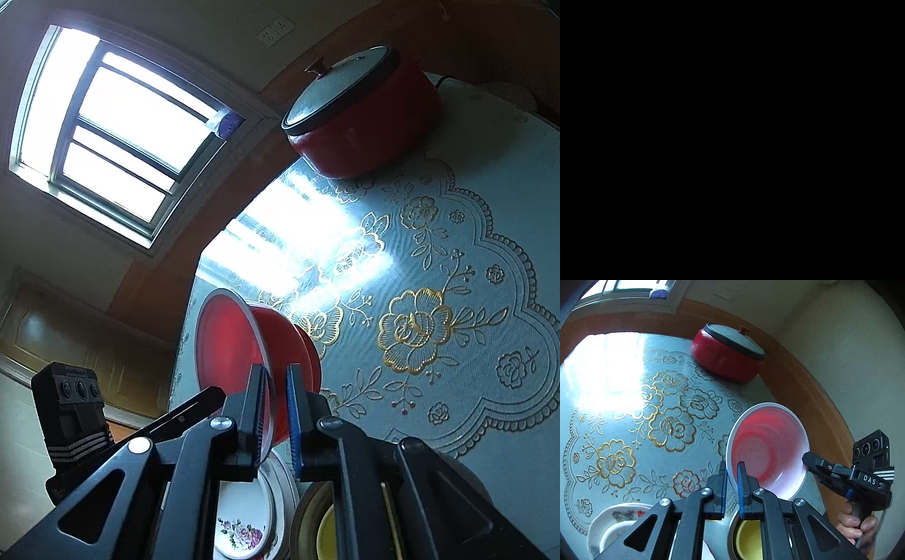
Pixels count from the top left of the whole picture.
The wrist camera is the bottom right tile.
Answer this for the image: the spot at pixel <631, 390> closer to the camera than the yellow bowl at pixel <747, 538>? (yes/no)
No.
Depth-wise, which is further back, the red bowl at pixel <766, 449> or the red lidded pot at pixel <728, 359>?
red lidded pot
Tell me the distance from the viewpoint to the spot at pixel <776, 454>. Give it in millimeters. Just the number.
179
Roughly how much farther back than the spot at pixel <647, 437> is the spot at pixel <726, 354>, in millimeters? Just the number.
173
in the picture how much farther away the spot at pixel <831, 407> is than the spot at pixel <625, 371>
Give it in millimeters. Just the number.
650
How far off is the spot at pixel <675, 416> from whoever took this picture, in millimeters? Just the number.
294
So how far is the red lidded pot at pixel <728, 359> from the yellow bowl at pixel <747, 538>, in millimeters? Just the number.
506
What's the 3D distance the spot at pixel <776, 454> to the red bowl at pixel <766, 449>, in millimeters? Just the number.
15
